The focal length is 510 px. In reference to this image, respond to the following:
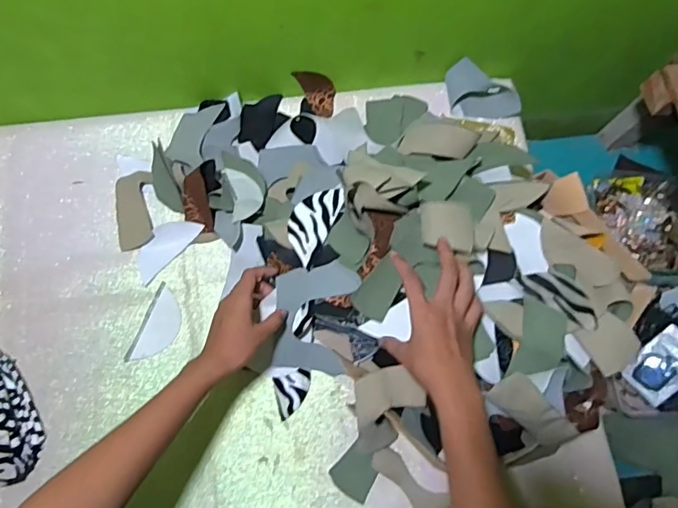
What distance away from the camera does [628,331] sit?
595 mm

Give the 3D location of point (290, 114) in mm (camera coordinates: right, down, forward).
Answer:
(-77, -210, 768)

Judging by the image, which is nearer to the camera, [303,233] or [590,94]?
[303,233]

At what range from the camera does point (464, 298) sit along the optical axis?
550 millimetres

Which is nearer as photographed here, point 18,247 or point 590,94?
point 18,247

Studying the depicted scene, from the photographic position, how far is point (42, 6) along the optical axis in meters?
0.577

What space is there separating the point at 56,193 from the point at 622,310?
74.4 centimetres

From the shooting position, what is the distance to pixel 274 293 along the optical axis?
60.6 centimetres

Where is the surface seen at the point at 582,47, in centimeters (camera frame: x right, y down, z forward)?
(35.1, -30.1, 79.3)

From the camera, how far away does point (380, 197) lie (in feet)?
1.911

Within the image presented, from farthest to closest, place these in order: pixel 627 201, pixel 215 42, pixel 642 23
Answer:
pixel 627 201 → pixel 642 23 → pixel 215 42

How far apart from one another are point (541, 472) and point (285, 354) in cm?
34.9

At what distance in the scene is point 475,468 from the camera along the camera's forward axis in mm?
447

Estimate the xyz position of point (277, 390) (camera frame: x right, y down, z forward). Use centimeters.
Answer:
(-8.2, 17.8, 65.2)

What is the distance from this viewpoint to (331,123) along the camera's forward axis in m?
0.743

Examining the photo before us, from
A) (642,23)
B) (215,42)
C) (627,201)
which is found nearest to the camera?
(215,42)

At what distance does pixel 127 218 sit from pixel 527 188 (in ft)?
1.743

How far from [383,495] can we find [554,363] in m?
0.258

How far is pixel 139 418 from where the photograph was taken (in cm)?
44.0

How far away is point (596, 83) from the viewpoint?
2.834ft

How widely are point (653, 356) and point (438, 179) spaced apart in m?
0.427

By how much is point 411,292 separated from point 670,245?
0.526 meters
